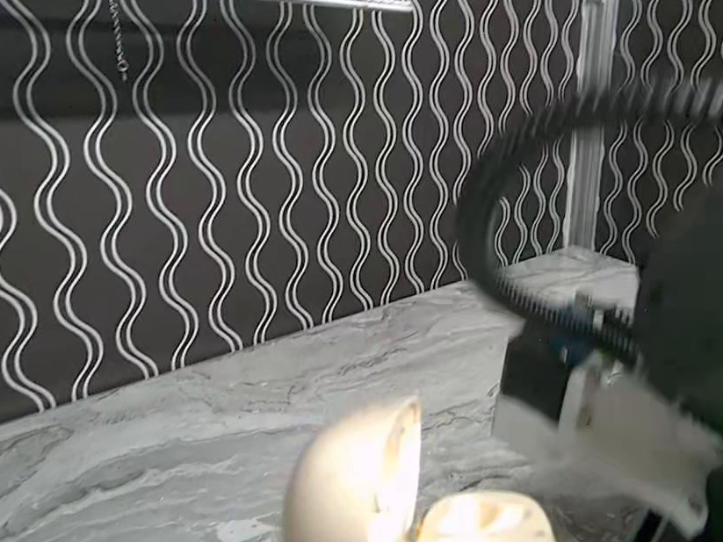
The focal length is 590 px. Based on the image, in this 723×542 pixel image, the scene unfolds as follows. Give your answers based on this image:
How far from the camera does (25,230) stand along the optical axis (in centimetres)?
55.1

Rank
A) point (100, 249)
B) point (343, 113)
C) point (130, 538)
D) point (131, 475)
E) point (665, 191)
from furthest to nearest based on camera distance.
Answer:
point (665, 191), point (343, 113), point (100, 249), point (131, 475), point (130, 538)

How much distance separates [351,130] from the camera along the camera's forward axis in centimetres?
68.8

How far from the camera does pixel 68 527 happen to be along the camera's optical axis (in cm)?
42.0

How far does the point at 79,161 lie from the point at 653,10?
0.732m

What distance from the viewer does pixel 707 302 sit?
0.411ft

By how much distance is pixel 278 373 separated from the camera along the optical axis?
57.9cm

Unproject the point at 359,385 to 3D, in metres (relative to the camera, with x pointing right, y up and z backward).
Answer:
(0.003, -0.096, -0.552)

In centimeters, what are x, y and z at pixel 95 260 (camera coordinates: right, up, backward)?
(-22.3, 0.9, -58.3)

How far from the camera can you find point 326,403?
0.527 metres

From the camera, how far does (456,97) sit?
29.75 inches

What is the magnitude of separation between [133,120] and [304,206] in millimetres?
180

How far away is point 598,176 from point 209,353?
24.79 inches

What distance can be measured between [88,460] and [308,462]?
0.450m

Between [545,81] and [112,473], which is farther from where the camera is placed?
[545,81]

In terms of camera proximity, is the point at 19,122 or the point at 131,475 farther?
the point at 19,122

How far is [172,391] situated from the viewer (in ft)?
1.849

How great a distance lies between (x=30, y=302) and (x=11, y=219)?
0.218 feet

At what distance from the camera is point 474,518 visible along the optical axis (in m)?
0.080

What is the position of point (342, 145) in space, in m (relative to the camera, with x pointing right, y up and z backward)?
(-0.015, 0.133, -0.686)

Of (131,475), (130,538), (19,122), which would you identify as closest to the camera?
(130,538)

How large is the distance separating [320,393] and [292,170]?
235mm

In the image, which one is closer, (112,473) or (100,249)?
(112,473)
